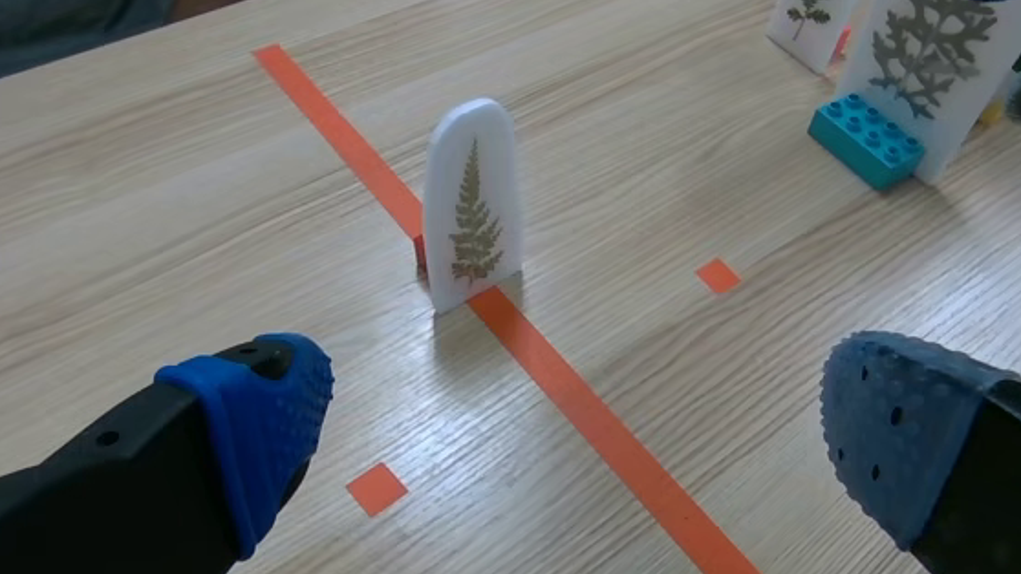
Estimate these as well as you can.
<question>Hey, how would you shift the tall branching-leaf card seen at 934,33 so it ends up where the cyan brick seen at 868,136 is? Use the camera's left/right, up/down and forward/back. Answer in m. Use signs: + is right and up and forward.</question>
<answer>(-0.02, -0.05, 0.03)</answer>
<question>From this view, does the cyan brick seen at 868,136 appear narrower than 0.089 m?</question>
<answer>Yes.</answer>
